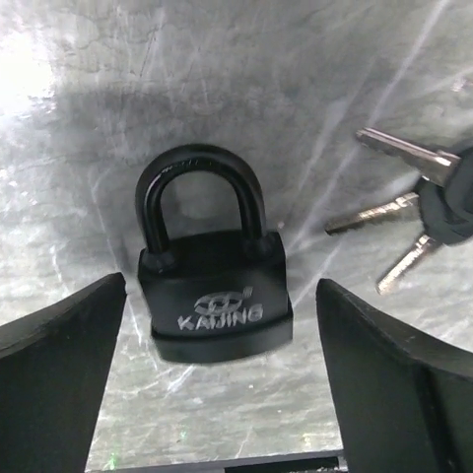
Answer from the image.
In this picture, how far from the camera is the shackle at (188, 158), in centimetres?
11.4 centimetres

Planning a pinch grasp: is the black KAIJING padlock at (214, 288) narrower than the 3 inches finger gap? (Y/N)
Y

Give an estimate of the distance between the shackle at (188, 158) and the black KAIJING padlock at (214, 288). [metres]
0.045 metres

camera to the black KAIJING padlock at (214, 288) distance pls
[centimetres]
13.2 centimetres

